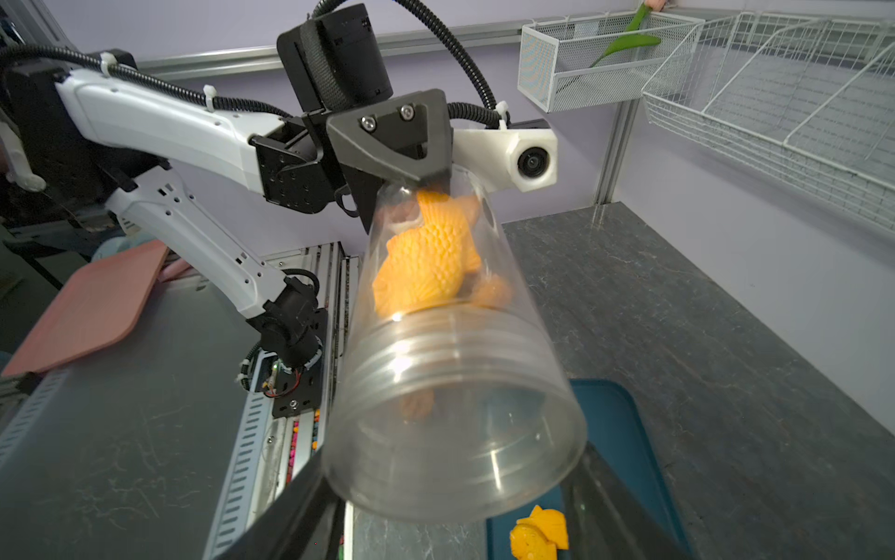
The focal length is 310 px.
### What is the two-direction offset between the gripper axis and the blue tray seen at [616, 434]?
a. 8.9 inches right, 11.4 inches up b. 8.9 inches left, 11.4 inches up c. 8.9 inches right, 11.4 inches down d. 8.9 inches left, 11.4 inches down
c

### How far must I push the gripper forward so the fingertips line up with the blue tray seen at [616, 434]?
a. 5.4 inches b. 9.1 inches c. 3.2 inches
b

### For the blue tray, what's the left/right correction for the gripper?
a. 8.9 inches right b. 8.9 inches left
a

